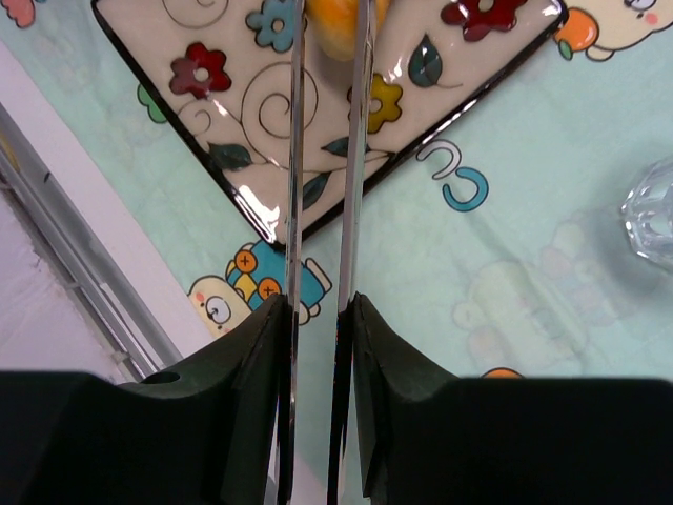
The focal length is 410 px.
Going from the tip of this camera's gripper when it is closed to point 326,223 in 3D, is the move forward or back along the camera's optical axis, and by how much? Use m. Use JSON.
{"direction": "forward", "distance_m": 0.095}

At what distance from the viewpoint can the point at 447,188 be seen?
0.807 ft

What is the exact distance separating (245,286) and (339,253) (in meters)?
0.067

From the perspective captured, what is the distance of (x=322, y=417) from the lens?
268mm

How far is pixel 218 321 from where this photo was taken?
27.8 centimetres

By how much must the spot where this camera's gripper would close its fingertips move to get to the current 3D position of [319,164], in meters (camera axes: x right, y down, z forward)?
(-0.004, -0.073, 0.100)

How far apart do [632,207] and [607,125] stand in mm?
48

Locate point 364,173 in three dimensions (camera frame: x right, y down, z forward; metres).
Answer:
(0.016, -0.049, 0.238)

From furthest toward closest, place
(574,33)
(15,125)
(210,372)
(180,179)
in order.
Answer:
(15,125) → (180,179) → (574,33) → (210,372)

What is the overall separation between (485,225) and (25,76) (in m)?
0.337

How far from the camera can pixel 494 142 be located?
24.0cm

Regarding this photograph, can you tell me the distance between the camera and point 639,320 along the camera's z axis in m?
0.232

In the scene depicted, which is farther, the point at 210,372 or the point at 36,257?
the point at 36,257

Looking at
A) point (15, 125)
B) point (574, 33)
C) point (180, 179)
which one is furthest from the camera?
point (15, 125)

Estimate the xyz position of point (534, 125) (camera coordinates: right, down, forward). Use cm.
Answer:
(11.4, -7.7, 23.6)

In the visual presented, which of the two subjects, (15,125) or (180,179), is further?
(15,125)

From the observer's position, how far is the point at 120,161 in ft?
0.936

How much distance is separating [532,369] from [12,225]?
14.57 inches

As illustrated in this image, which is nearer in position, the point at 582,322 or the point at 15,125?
the point at 582,322

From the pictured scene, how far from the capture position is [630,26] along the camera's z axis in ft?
0.738

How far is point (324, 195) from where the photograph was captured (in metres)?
0.247

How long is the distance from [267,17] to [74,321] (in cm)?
24.7

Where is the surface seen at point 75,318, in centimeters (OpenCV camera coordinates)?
(-18.9, 4.3, 29.4)

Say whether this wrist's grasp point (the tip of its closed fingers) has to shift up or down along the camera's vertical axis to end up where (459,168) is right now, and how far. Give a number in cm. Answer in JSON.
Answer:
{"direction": "up", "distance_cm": 7.0}

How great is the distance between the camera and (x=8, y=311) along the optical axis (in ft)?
0.993

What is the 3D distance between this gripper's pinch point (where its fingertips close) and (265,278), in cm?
12.7

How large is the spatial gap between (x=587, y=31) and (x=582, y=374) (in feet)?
0.642
